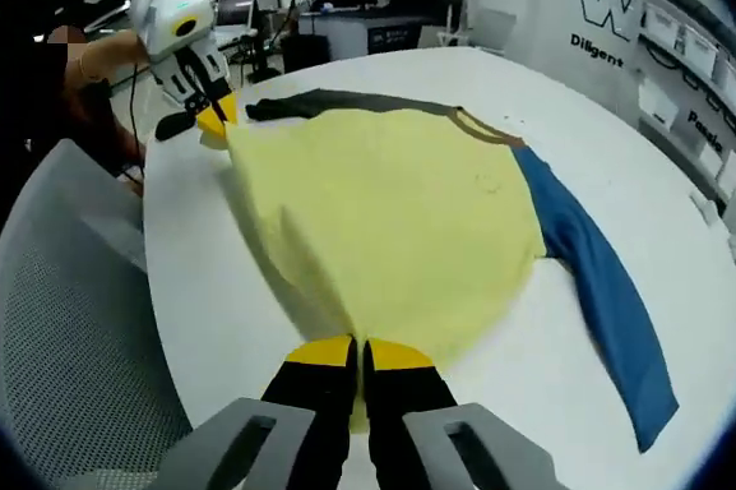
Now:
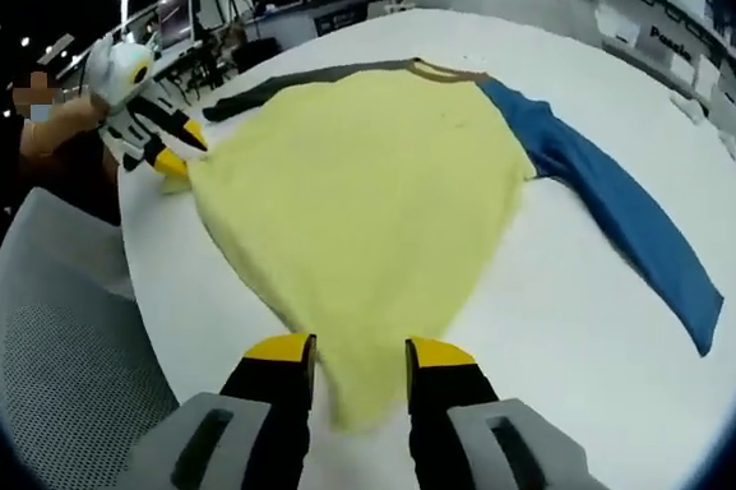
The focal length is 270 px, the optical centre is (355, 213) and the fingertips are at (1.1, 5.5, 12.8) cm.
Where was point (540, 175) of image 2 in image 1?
[548, 255]
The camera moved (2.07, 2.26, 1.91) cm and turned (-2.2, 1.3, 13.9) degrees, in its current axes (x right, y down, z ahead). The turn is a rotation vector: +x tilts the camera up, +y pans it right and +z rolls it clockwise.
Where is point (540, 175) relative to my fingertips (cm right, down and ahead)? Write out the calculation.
In image 1: (548, 255)
Lens distortion: too large to triangulate
Depth ≈ 20.1 cm
Right of the camera ≈ 16.8 cm
Down from the camera ≈ -3.4 cm
Offset = (right, down, depth) - fingertips = (16.8, -3.4, 20.1) - (1.1, 5.5, 12.8) = (15.7, -8.9, 7.3) cm
Between the fingers? no
